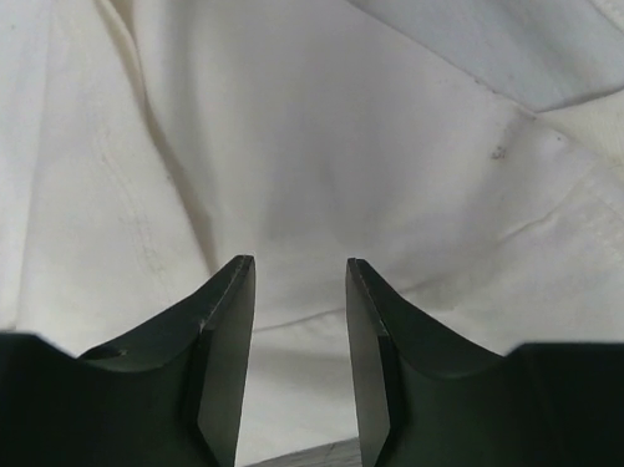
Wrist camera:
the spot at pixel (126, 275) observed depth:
18.5 centimeters
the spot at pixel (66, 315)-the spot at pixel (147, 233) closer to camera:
The spot at pixel (147, 233)
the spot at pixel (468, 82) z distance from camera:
12.9 centimeters
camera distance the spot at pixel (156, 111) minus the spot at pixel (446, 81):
2.2 centimeters
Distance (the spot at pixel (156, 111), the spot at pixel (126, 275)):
6.7 centimeters
